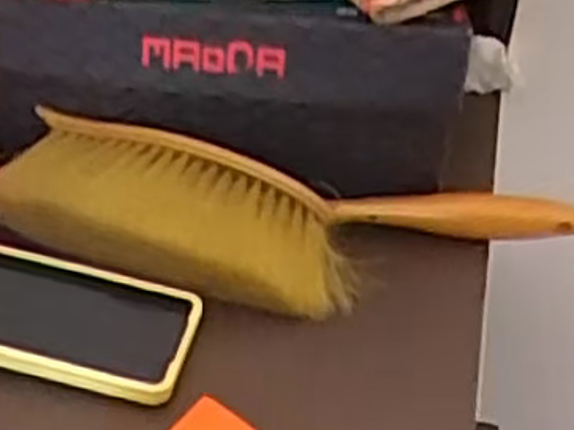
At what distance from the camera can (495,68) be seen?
0.863 meters

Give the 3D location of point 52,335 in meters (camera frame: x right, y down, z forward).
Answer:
(-0.146, 0.075, 0.660)

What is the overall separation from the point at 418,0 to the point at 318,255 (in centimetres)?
16.9

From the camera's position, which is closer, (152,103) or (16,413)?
(16,413)

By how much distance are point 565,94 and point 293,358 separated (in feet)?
1.277

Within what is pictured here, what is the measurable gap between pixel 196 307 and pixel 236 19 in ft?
0.589

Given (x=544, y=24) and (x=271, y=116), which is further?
(x=544, y=24)

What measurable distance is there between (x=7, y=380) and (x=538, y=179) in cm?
55.5

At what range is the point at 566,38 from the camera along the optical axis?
0.885 metres

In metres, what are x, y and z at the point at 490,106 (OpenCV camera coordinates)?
(0.170, -0.090, 0.884)

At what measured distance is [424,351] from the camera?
0.713 metres

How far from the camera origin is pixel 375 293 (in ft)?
2.247

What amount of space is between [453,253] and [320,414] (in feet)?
0.460

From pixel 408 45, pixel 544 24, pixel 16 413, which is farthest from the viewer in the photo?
pixel 544 24

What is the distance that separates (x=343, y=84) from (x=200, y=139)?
100 mm

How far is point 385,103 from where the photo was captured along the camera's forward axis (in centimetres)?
66.2

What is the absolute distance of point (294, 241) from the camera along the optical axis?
663 millimetres

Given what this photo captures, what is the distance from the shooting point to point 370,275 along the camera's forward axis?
68.4cm

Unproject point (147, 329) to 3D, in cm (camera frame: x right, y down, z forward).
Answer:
(-8.5, 7.0, 65.0)

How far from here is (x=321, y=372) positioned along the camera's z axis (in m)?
0.693

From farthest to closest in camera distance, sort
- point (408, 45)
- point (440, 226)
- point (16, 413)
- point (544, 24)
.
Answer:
point (544, 24) > point (440, 226) > point (408, 45) > point (16, 413)

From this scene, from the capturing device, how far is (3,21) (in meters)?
0.648
